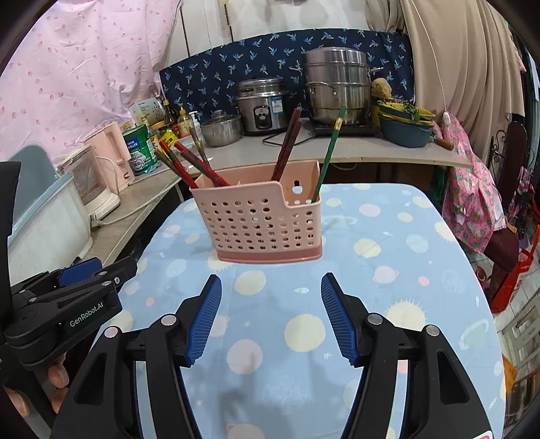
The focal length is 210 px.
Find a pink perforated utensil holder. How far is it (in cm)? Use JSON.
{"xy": [257, 220], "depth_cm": 30.1}
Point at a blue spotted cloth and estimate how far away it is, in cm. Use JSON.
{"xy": [272, 374], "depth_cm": 20.6}
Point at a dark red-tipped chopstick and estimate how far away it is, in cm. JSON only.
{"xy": [218, 180], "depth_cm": 27.5}
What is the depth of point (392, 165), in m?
0.684
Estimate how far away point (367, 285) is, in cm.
27.9
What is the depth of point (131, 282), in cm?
35.4
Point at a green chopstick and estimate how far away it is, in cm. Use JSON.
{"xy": [342, 108], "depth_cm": 25.3}
